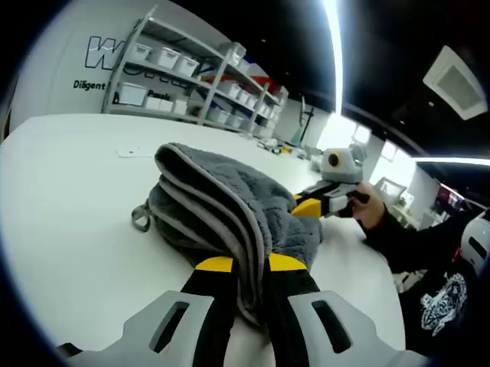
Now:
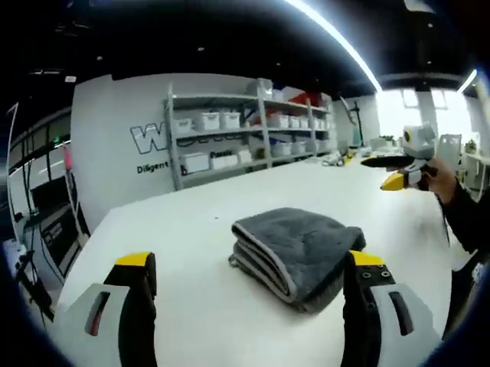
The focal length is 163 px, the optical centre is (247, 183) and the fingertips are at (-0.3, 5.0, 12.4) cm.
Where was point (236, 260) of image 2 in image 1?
[150, 216]
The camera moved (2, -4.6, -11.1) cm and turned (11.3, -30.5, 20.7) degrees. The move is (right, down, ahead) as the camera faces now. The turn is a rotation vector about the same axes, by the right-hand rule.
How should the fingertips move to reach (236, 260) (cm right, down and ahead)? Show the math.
Same point in image 1: (150, 216)
Lens distortion: too large to triangulate
Estimated depth ≈ 26.1 cm
Right of the camera ≈ -1.9 cm
Down from the camera ≈ 13.5 cm
From the fingertips = (right, down, depth) - fingertips = (-1.9, 13.5, 26.1) - (-0.3, 5.0, 12.4) = (-1.6, 8.5, 13.7) cm
Between the fingers? no
